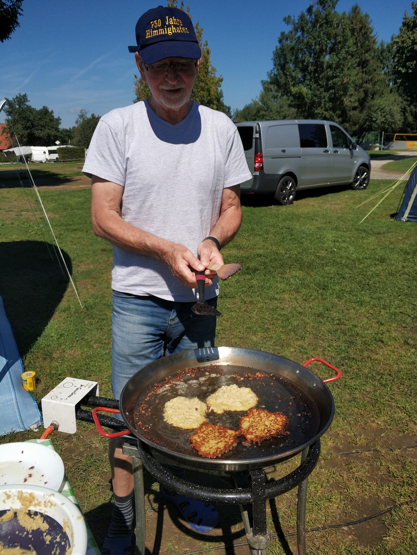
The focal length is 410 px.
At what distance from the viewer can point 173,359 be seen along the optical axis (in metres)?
1.97

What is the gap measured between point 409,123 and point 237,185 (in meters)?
52.1

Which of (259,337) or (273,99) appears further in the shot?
(273,99)

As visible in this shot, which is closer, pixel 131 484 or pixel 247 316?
pixel 131 484

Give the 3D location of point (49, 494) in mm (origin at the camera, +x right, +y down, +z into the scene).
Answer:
(-421, 573, 1090)

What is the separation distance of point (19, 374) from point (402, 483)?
318cm

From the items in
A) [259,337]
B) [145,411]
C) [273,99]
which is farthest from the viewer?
[273,99]

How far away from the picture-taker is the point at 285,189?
12.1m

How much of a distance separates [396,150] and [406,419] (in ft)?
142

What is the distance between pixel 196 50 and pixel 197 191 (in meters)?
0.62

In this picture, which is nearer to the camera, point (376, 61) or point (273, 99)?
point (376, 61)

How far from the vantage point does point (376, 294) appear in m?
6.05

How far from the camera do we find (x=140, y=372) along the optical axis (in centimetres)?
181

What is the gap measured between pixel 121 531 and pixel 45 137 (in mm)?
66820

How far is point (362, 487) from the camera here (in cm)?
288

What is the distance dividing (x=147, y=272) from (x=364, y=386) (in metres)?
2.88

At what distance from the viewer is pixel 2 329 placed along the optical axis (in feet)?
13.6

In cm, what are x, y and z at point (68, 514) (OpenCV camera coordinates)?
(-36, 60, 104)

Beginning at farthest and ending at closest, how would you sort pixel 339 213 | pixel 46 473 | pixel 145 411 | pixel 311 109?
pixel 311 109 → pixel 339 213 → pixel 145 411 → pixel 46 473

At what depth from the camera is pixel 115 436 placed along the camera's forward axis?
1.64 m

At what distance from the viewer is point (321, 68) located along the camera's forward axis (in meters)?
35.7

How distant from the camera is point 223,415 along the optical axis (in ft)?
5.62

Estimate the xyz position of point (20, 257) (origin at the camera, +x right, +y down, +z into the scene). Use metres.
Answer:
(-3.98, -0.42, 8.73)
